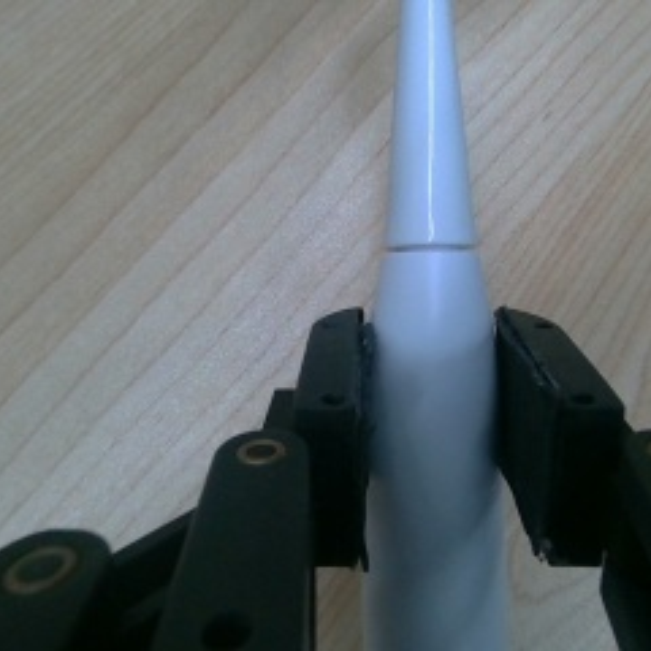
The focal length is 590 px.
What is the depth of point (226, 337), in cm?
12.9
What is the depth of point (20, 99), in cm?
13.2
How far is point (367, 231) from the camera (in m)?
0.133
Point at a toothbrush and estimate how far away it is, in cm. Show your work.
Location: (435, 579)
Endpoints: (375, 325), (489, 325)
Span in pixels = 489 − 375 = 114 px
True span ≈ 1.8 cm
Depth = focal length × true span ÷ span in pixels = 590 × 1.8 ÷ 114 = 9.3 cm
